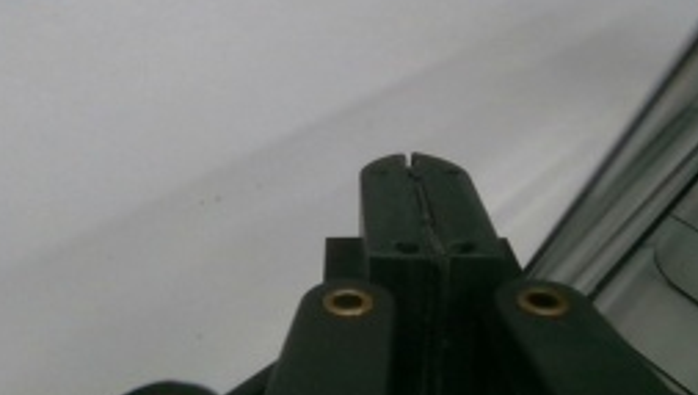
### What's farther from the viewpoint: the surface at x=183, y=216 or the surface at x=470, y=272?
The surface at x=183, y=216 is more distant.

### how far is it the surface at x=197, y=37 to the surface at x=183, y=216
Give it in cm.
About 11.1 cm, straight-line.

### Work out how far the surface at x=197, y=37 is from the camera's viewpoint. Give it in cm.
The camera is 27.4 cm from the surface at x=197, y=37.

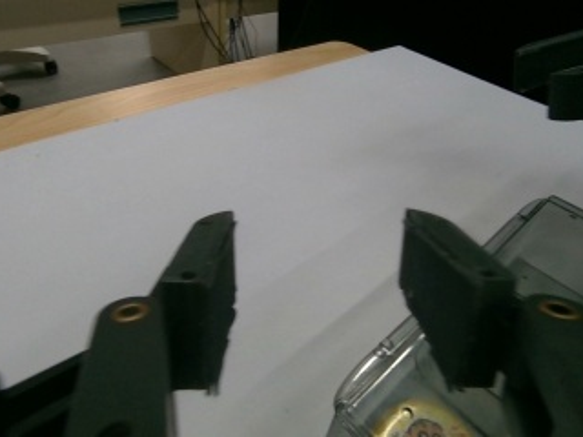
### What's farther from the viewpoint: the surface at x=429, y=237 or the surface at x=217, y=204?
The surface at x=217, y=204 is more distant.

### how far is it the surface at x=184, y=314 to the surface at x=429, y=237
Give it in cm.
About 5.5 cm, straight-line.

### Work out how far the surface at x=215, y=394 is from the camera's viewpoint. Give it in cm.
The camera is 16.9 cm from the surface at x=215, y=394.

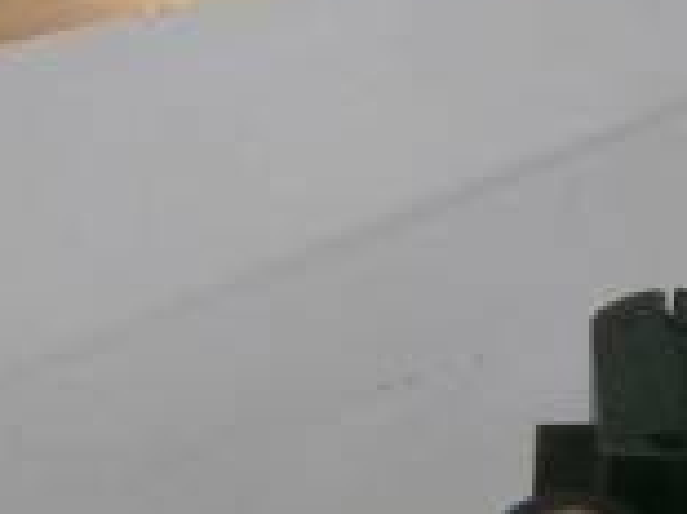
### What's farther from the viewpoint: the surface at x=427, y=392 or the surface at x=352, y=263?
The surface at x=352, y=263 is more distant.

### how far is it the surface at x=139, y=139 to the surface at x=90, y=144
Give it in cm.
About 1.2 cm, straight-line.

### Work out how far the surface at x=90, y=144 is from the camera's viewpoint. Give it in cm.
The camera is 27.1 cm from the surface at x=90, y=144.

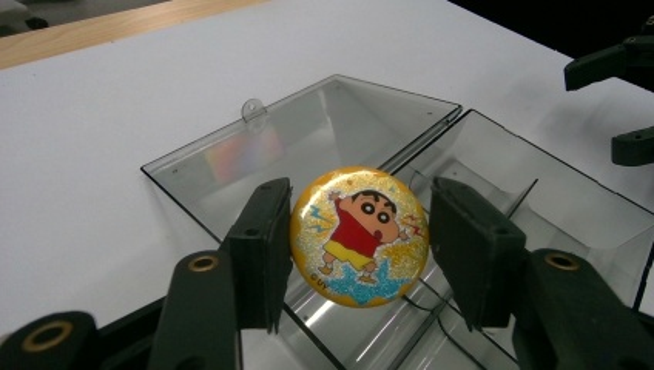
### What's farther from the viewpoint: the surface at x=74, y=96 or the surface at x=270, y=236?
The surface at x=74, y=96 is more distant.

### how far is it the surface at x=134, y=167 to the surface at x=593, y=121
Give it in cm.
About 39.4 cm, straight-line.

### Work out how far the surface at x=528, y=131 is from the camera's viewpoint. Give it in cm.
The camera is 29.3 cm from the surface at x=528, y=131.

